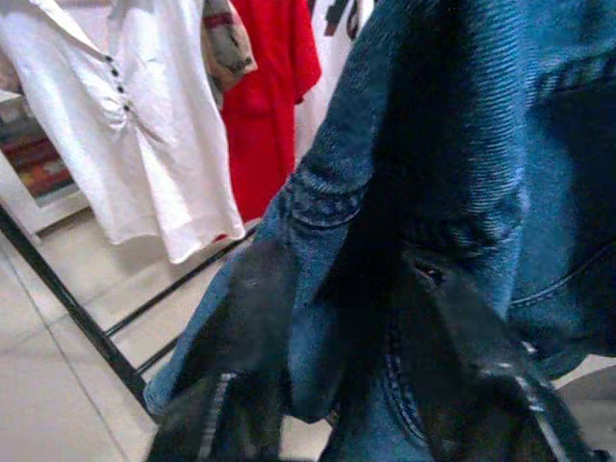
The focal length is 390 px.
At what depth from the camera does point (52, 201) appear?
3.528 feet

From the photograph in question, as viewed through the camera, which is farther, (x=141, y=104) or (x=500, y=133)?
(x=141, y=104)

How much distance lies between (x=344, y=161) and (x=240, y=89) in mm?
653

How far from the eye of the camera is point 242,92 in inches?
27.15

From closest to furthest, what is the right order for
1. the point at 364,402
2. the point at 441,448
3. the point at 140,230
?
1. the point at 441,448
2. the point at 364,402
3. the point at 140,230

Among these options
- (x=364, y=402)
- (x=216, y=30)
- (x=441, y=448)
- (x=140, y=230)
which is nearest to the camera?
(x=441, y=448)

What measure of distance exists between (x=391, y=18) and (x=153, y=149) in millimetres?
655

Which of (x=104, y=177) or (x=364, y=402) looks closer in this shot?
(x=364, y=402)

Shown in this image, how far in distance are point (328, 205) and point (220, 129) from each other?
58.8 cm

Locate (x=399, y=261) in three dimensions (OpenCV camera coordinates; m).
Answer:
(0.020, 0.007, 0.089)

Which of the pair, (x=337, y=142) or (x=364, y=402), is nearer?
(x=337, y=142)

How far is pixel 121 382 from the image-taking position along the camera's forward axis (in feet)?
2.789

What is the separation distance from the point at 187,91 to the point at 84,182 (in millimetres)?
260

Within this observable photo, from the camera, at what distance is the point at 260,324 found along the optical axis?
2.62 inches

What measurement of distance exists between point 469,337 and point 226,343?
4.0 centimetres

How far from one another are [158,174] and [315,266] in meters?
0.642

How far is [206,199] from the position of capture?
0.743 m

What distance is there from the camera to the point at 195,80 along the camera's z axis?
1.912ft

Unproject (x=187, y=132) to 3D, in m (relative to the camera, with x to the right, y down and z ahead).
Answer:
(-0.202, -0.161, 0.642)

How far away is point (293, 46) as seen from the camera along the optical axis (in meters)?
0.657

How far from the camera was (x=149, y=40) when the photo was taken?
54.0cm

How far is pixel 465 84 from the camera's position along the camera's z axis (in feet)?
0.231

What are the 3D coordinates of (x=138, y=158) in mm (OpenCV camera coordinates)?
(-295, -124, 669)
